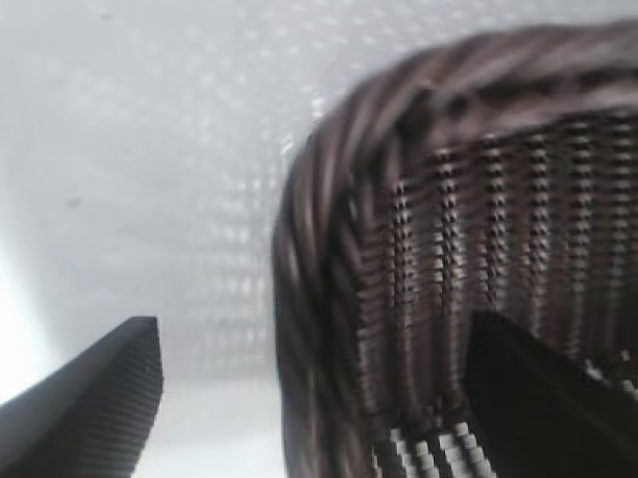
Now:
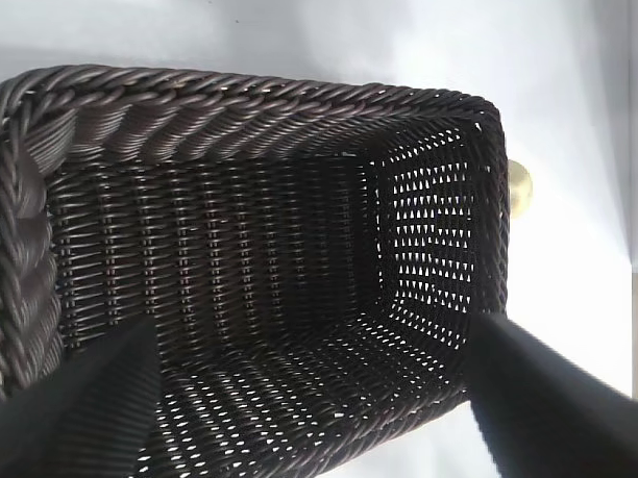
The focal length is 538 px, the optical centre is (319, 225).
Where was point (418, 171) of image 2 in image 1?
out of view
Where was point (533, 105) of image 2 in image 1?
out of view
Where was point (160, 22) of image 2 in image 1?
out of view
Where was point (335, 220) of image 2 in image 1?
out of view
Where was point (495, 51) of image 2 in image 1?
out of view
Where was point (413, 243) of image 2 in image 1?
out of view
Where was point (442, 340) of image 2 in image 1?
out of view
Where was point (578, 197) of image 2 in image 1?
out of view
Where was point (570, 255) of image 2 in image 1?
out of view
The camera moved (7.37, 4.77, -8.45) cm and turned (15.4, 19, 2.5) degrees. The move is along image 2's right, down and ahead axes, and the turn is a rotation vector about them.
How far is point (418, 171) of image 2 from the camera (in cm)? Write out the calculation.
Same point in image 1: out of view, so can't triangulate
Estimated depth ≈ 34.1 cm
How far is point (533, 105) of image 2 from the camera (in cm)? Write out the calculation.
Same point in image 1: out of view, so can't triangulate
Estimated depth ≈ 49.0 cm
